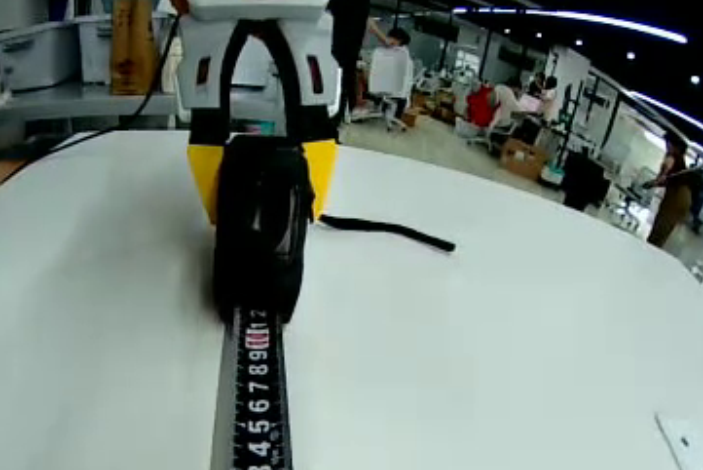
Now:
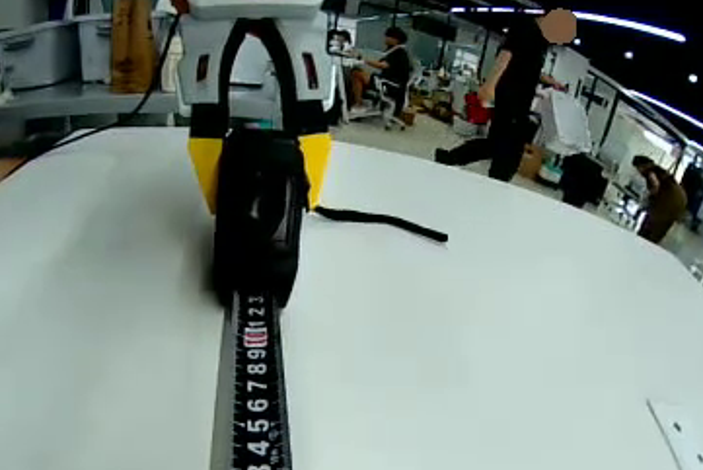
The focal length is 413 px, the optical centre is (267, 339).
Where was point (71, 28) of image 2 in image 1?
[71, 29]
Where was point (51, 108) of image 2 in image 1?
[51, 109]
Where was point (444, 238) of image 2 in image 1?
[451, 248]
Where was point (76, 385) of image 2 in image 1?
[75, 400]
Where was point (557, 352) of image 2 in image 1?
[564, 362]
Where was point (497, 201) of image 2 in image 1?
[501, 206]
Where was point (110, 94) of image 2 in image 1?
[110, 96]
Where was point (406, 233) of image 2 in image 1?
[412, 241]
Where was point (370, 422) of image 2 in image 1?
[376, 439]
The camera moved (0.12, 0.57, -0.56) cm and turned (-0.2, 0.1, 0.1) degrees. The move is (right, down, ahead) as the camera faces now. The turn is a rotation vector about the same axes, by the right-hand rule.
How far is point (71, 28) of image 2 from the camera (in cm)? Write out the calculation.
In image 1: (71, 29)
Lens distortion: too large to triangulate
Depth ≈ 95.1 cm
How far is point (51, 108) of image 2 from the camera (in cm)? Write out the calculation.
In image 1: (51, 109)
Lens distortion: too large to triangulate
Depth ≈ 85.6 cm
